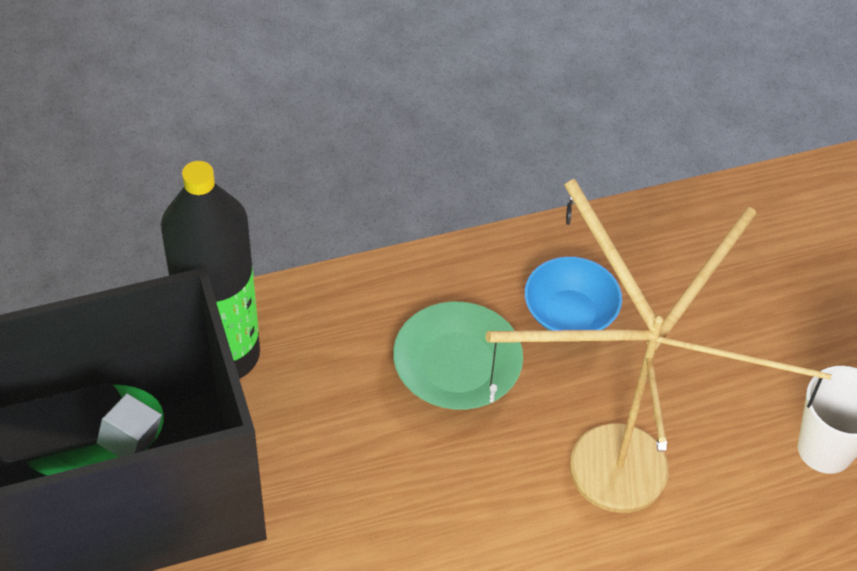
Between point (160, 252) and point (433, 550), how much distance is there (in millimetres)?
1178

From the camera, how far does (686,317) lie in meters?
1.795

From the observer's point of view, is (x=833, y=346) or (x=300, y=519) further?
(x=833, y=346)

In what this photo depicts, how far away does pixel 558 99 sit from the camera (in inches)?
113.35

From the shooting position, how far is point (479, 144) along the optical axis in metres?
2.804

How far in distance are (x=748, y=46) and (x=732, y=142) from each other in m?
0.257

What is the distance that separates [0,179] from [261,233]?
480mm

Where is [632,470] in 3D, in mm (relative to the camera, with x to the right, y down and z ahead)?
(220, 200, 1654)

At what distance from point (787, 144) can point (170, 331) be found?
5.186ft

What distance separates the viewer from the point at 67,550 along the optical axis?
4.895 feet

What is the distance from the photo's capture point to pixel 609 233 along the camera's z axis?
73.47 inches

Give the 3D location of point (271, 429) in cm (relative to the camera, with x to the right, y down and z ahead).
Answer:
(-17.2, 15.8, 168.5)

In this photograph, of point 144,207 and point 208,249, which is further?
point 144,207

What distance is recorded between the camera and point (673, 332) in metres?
1.782

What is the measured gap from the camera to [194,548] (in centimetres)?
157.0

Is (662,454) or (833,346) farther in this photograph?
(833,346)

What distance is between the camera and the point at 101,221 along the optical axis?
2.668 metres
